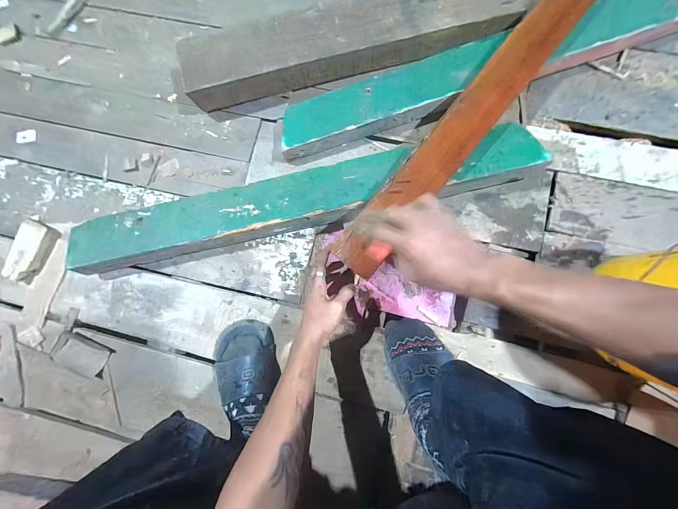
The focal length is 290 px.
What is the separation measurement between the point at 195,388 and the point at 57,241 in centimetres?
45.2

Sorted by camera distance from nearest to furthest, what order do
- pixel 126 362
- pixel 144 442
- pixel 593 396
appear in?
pixel 144 442
pixel 593 396
pixel 126 362

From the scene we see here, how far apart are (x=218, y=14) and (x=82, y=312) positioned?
755 mm

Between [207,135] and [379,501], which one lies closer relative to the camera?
[379,501]

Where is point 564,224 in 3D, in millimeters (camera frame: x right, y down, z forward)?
(469, -63, 595)

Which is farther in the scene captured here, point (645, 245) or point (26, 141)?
point (26, 141)

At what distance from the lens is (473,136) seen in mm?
517

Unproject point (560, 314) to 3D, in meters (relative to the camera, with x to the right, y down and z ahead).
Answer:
(0.195, 0.053, 0.251)

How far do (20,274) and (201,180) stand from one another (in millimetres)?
429

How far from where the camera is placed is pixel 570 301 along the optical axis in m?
0.247

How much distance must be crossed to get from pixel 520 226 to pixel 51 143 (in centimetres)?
107.0

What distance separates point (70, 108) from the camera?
67.7cm

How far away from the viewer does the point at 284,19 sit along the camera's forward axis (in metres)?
0.598

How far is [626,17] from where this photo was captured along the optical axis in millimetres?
560

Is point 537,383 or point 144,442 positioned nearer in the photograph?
point 144,442

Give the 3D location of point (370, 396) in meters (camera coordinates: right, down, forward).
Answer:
(0.063, 0.285, 0.575)

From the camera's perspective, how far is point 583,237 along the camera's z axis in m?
0.589

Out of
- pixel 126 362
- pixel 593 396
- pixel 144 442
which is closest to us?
pixel 144 442

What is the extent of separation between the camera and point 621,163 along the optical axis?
59.8 centimetres

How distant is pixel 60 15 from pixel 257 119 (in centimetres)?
57.2

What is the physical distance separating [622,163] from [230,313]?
34.70 inches

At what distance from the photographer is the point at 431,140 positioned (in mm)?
510

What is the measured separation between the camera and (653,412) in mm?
488
